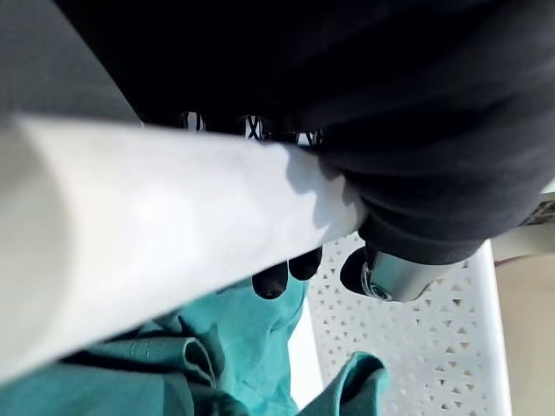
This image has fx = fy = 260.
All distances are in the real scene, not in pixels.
What's the as-the-crow-flies distance from the spot at [279, 179] to the spot at [151, 343]?
12.8cm.
Tell me the distance between the camera and the spot at [279, 179].
7.1cm.
The spot at [437, 184] closer than the spot at [151, 343]?
Yes.
Is the spot at [68, 38] located more distant from the camera compared to the spot at [274, 235]?
Yes.
I'm wondering how far the spot at [437, 184] is from the spot at [298, 181].
3.4cm.
How far off is the spot at [298, 181] from whoever took this picture?
7.5cm.
The spot at [237, 274] is how far from the camera?
7.3cm.
Measure how far the spot at [274, 235] and the spot at [68, 38] are from each other.
25.6cm.
